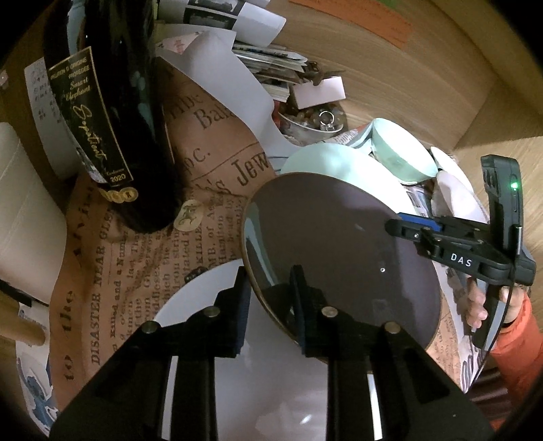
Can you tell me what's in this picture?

I see a cluttered surface with plates, bowls and a dark bottle, with my black gripper fingers in front and a person's hand on the right.

distance camera the mint green plate at (335, 159)
(in millimeters) A rough figure will do.

Roughly 259 mm

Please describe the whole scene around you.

A dark brown plate sits in front of my gripper, next to a white plate, with pale green and white dishes behind it. A tall black bottle stands on the left near some crumpled brown paper. On the right, someone in an orange-red sleeve is by a black device that reaches toward the brown plate.

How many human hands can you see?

I can see one human hand.

Checking: how far is the dark wine bottle at (112, 118) from the dark brown plate at (339, 251) (millimeters)? A rough figure will do.

Roughly 187 mm

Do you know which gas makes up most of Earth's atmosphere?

Nitrogen.

